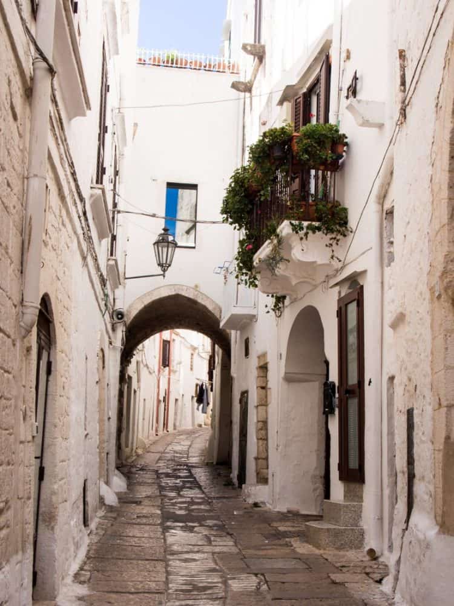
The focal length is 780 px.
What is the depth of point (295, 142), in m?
8.844
